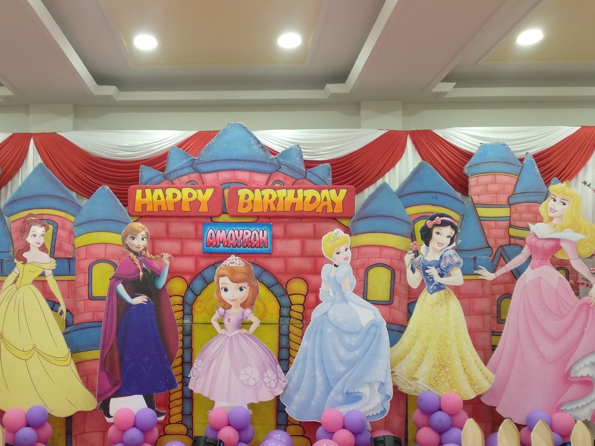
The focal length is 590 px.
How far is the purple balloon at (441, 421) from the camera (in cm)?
414.0
